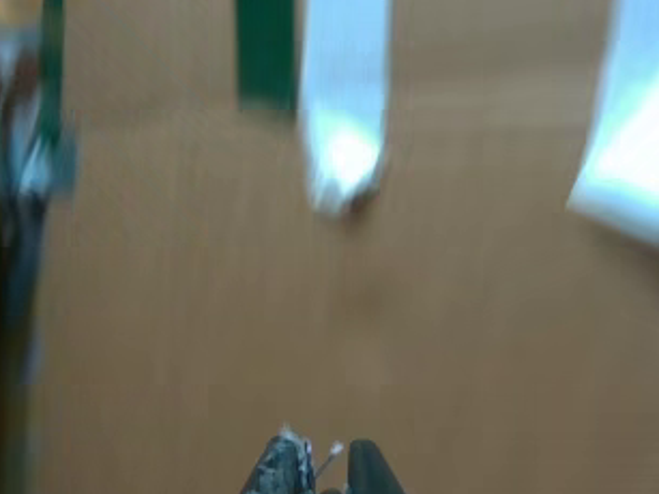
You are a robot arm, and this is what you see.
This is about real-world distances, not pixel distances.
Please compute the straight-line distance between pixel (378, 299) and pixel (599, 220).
0.093 meters

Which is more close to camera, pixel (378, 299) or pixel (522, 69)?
Pixel (522, 69)

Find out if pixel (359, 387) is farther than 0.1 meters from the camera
Yes

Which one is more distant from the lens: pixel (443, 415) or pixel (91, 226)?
Pixel (91, 226)

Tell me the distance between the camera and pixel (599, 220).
0.193 meters

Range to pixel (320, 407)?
0.287 meters

